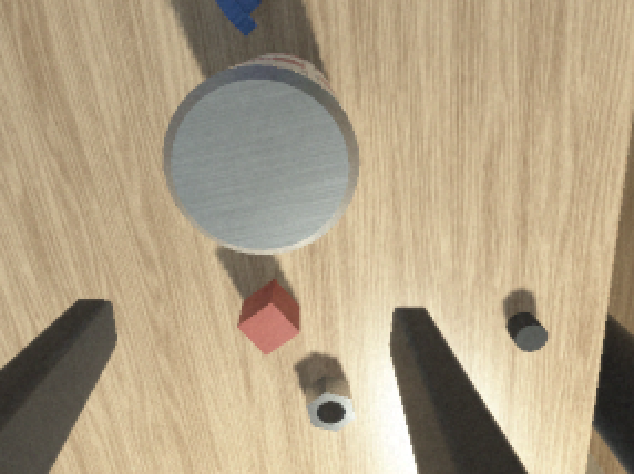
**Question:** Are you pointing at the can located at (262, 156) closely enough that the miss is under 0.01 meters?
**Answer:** no

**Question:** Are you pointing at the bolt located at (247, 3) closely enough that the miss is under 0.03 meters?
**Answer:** no

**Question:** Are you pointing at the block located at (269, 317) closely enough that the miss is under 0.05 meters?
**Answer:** no

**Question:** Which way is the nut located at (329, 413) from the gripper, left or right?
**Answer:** right

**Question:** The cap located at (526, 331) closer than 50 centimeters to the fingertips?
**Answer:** yes

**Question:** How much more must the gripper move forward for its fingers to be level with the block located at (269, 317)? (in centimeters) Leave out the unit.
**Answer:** 15

